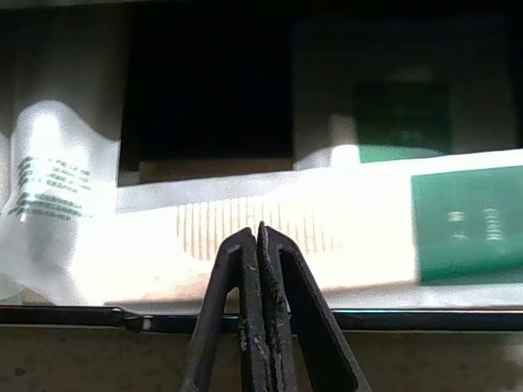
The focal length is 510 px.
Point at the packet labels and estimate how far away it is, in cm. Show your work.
Position in the image: (478, 221)
Edges: (473, 169), (482, 283)
Apparent size = sqrt((482 - 473)**2 + (283 - 169)**2) = 114 px
Real size ~ 2.8 cm
Distance from the camera = focal length * real size / apparent size = 510 * 2.8 / 114 = 12.5 cm
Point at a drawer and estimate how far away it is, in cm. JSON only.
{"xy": [206, 87], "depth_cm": 16.0}
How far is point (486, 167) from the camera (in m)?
0.12
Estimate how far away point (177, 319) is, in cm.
11.8
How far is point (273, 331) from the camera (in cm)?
9.7
